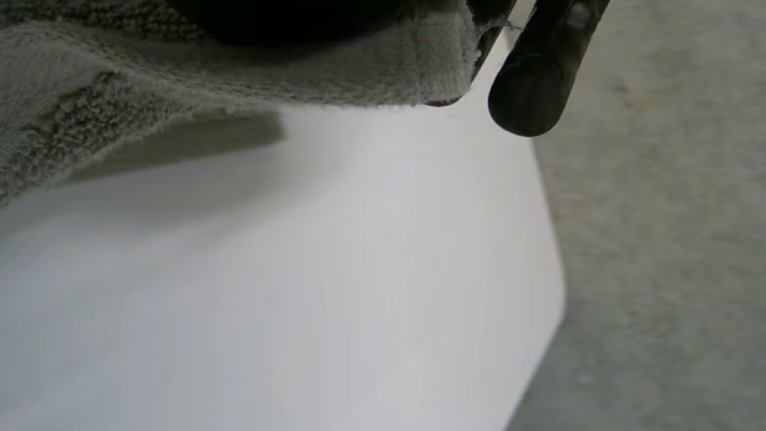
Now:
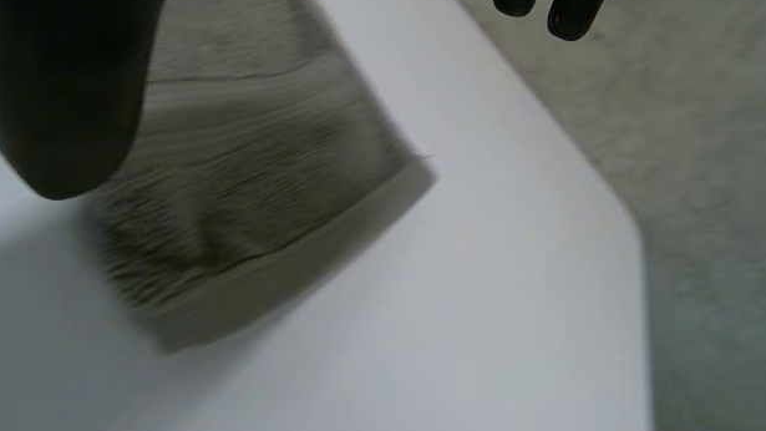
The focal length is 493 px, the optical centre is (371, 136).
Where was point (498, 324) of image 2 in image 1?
[325, 365]
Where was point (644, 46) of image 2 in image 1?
[665, 122]
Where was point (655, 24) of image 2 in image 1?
[689, 104]
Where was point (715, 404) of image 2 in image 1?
out of view
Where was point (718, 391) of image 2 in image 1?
out of view
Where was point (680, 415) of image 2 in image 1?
out of view
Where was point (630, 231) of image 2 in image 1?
[555, 302]
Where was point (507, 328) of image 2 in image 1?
[334, 373]
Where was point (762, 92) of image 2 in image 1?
[763, 229]
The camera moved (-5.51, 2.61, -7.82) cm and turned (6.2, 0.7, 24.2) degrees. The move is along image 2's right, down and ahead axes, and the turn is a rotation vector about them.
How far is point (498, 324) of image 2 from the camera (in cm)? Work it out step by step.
Same point in image 1: (325, 365)
Lens distortion: small
With the camera's turn undone = (325, 365) rotated by (-6.2, -0.7, -24.2) degrees = (432, 432)
Shift in y = 432 - 324 = 108 px
Pixels from centre = 432 - 136 = 296 px
Depth = (focal length · move down - pixels from centre · move ahead) / shift = (493 · 2.61 - 296 · (-7.82)) / 108 = (1286.73 - (-2314.72)) / 108 = 3601.45 / 108 = 33.3 cm
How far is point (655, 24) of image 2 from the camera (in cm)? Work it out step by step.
Same point in image 1: (689, 104)
Lens distortion: small
With the camera's turn undone = (689, 104) rotated by (-6.2, -0.7, -24.2) degrees = (647, 32)
Shift in x = 647 - 655 = -8 px, too small to triangulate
Estimated depth ≈ 58.1 cm
